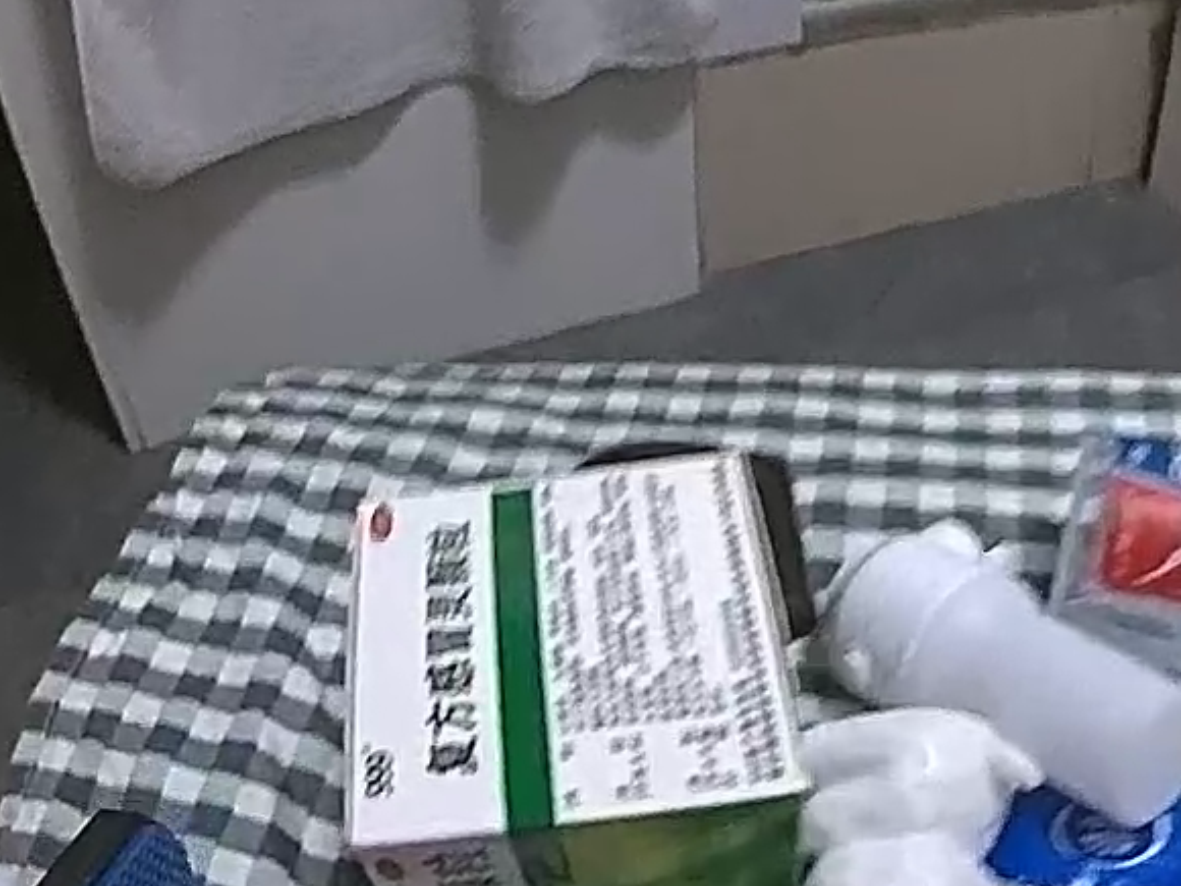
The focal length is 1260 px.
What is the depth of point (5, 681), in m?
0.99
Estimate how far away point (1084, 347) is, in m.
1.25
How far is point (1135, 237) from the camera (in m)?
1.39
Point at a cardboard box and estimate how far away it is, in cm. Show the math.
Position in the image: (577, 781)
Edges: (351, 757), (793, 704)
Span in pixels = sqrt((793 - 351)^2 + (757 - 704)^2) = 445 px
Real span: about 7.6 cm
Distance = focal length * real span / span in pixels = 1260 * 7.6 / 445 = 21.5 cm
